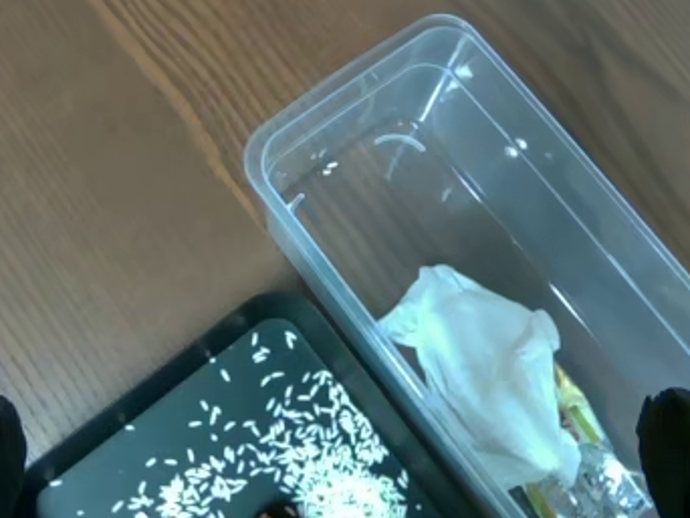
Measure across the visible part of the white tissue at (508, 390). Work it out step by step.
True size: about 12.9 cm
Endpoints: (431, 266), (566, 484)
Apparent size = sqrt((566 - 431)^2 + (484 - 266)^2) = 256 px
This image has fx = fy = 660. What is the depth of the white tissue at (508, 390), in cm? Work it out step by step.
Distance from the camera = focal length * true size / apparent size = 660 * 12.9 / 256 = 33.3 cm
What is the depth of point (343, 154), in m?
0.393
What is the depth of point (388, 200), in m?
0.390
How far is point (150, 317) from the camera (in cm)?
35.4
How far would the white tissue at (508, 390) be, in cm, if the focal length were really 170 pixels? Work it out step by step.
Distance from the camera = focal length * true size / apparent size = 170 * 12.9 / 256 = 8.6 cm
